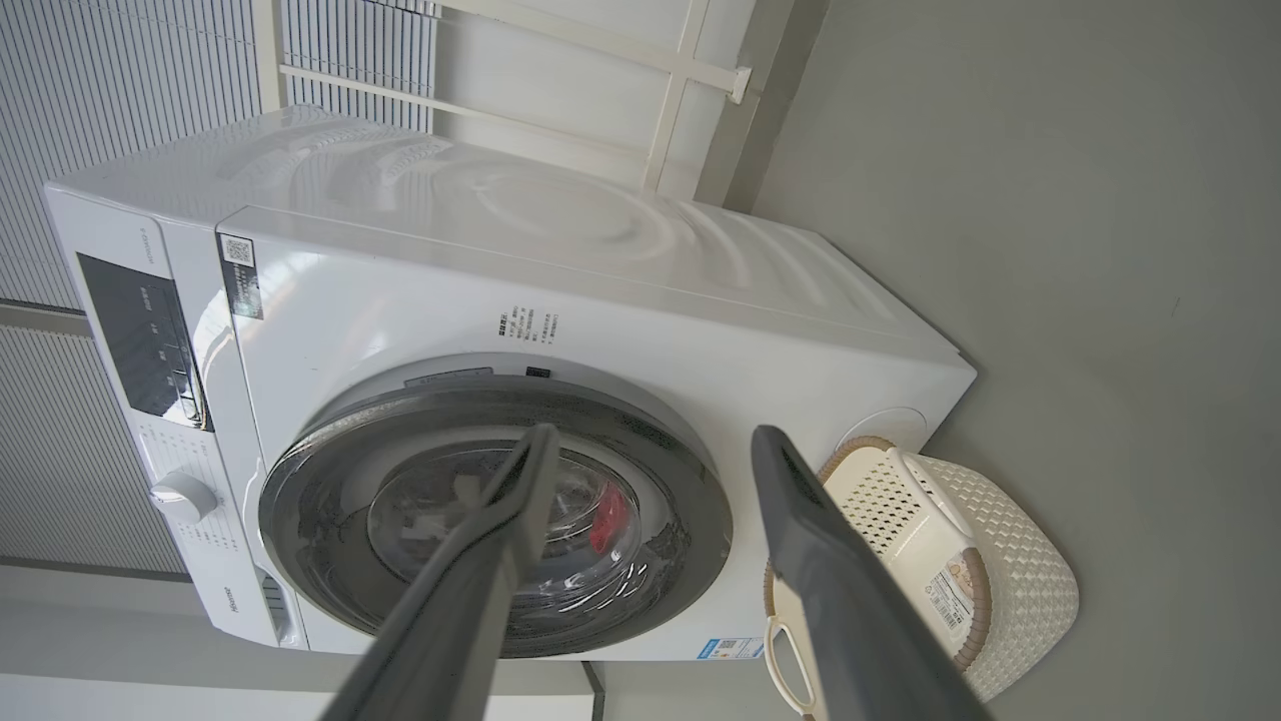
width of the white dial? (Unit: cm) 5.5
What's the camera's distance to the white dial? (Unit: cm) 47.5
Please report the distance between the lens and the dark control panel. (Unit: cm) 39.6
